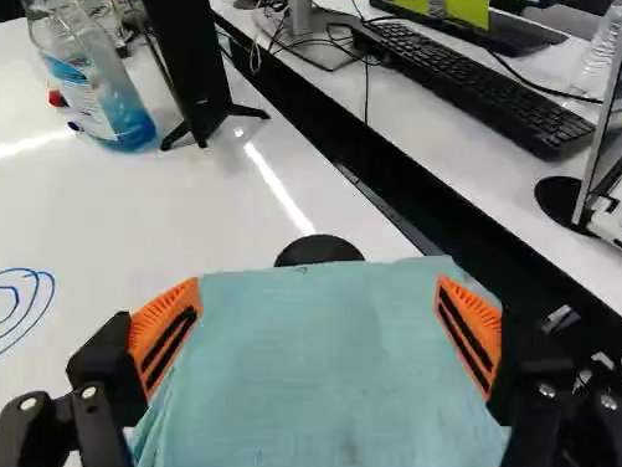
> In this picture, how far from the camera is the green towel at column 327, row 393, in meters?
0.205 m
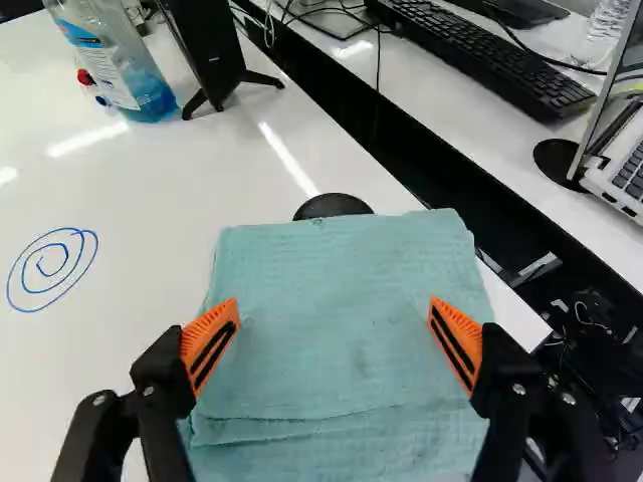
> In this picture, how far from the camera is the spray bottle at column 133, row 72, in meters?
0.281 m
